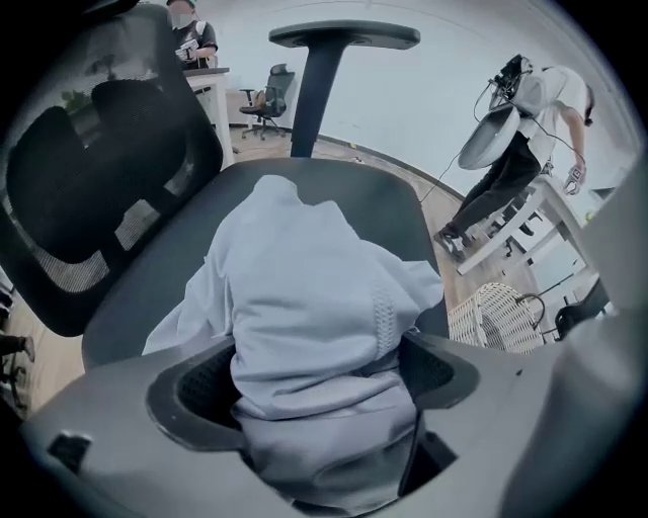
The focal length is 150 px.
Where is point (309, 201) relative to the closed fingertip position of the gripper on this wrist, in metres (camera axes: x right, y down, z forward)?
(-0.030, -0.137, 0.094)

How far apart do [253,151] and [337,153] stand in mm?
1012

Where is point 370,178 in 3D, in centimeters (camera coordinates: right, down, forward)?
(7.9, -14.6, 24.4)

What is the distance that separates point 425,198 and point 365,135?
128.4 cm

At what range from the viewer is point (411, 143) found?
5.155 feet

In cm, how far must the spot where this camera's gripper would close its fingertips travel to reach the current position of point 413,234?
16.5

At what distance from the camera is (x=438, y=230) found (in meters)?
1.08

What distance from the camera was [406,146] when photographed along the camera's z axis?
1.63 meters

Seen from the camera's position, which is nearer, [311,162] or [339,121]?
[311,162]

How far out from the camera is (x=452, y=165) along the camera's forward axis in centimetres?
149.0

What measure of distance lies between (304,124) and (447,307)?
3.139 ft

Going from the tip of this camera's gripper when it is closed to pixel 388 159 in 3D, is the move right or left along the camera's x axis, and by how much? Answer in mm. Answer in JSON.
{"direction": "right", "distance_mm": 894}

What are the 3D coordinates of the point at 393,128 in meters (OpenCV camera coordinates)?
(0.898, -1.755, 1.544)

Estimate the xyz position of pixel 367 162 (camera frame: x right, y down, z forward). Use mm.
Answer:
(516, -1229, 1663)

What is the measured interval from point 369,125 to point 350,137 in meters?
0.31

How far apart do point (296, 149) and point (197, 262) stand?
0.30 meters

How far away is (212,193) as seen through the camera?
22.1 centimetres

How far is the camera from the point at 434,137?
1369 millimetres

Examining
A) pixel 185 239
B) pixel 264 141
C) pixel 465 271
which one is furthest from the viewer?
pixel 264 141

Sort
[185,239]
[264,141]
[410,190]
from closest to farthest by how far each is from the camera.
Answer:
[185,239] → [410,190] → [264,141]

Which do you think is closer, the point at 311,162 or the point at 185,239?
the point at 185,239

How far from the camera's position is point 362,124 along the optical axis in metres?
1.66

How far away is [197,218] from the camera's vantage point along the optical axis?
0.609ft

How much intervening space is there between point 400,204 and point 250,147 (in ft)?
6.89

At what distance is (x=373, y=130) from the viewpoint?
166.2 cm

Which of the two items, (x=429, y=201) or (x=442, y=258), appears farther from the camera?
(x=429, y=201)
